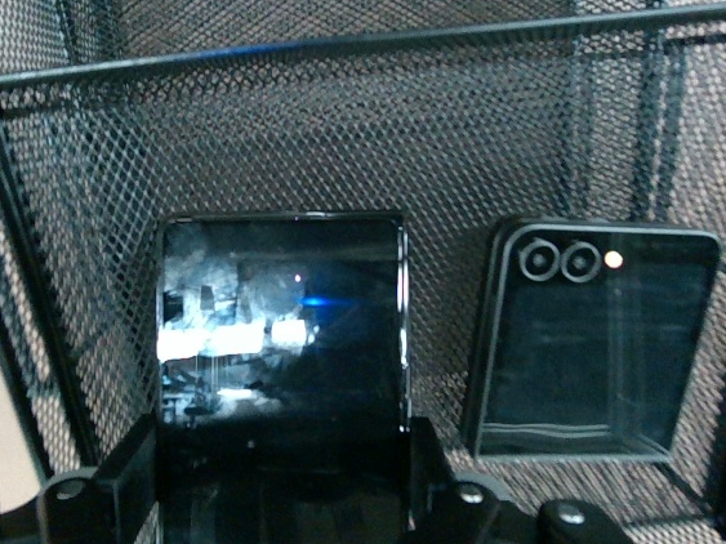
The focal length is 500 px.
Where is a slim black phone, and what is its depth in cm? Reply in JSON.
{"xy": [592, 313], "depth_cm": 15.6}
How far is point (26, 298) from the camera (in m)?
0.142
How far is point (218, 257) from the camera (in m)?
0.137
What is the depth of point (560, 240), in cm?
14.9
